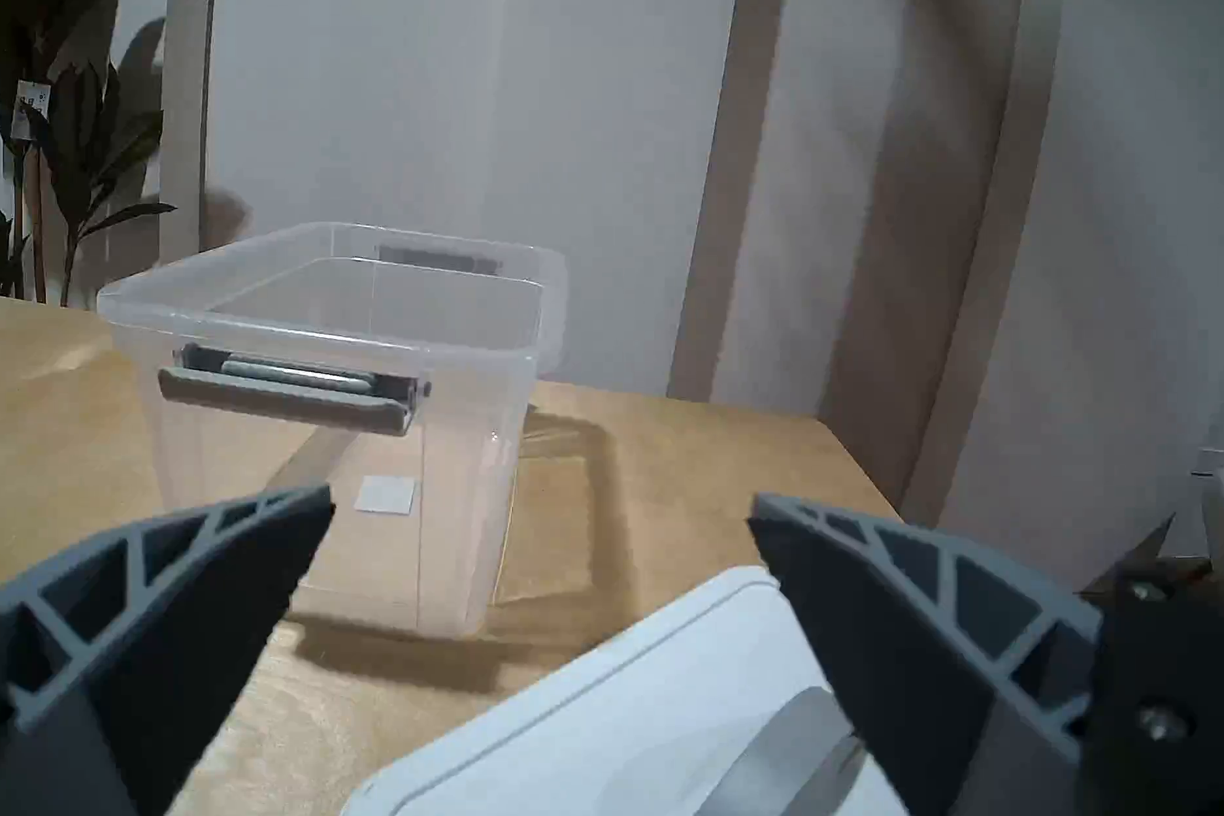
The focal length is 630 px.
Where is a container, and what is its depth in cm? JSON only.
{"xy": [366, 361], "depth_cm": 23.8}
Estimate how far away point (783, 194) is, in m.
1.632
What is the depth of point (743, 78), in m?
1.573
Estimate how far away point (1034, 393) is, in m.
1.510
